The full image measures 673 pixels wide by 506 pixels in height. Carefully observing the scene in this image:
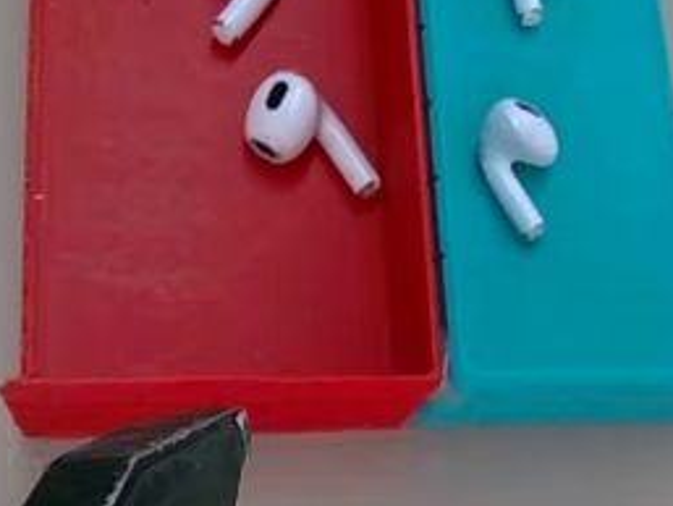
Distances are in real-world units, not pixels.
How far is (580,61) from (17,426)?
14.8cm

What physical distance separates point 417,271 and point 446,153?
46 millimetres

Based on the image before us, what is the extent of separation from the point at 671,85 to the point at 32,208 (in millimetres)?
148

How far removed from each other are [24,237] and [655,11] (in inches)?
6.20

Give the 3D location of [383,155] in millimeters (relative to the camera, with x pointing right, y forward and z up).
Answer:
(11, 224, 20)

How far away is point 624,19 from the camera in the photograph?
255 mm

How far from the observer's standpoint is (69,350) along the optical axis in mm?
199

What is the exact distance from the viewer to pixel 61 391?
0.173 meters

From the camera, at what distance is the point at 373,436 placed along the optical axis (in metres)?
0.205

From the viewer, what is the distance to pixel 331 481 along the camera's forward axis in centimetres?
20.0

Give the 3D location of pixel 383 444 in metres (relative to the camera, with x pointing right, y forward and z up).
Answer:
(0.009, 0.204, -0.038)

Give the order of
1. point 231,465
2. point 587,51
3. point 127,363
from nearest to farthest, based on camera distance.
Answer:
point 231,465 → point 127,363 → point 587,51

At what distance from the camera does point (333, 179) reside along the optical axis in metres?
0.224

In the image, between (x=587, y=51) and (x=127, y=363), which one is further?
(x=587, y=51)

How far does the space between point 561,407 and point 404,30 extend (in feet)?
0.264

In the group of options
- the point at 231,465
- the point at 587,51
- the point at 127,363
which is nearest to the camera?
the point at 231,465

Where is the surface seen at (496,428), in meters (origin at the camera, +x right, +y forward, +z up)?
(0.033, 0.209, -0.036)

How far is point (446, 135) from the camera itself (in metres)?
0.234

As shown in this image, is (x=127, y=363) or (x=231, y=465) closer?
(x=231, y=465)

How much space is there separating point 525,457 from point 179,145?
0.311ft

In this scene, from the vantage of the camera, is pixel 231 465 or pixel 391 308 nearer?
pixel 231 465

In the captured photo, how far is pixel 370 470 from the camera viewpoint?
0.202 meters

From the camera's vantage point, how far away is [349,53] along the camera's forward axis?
0.237 metres
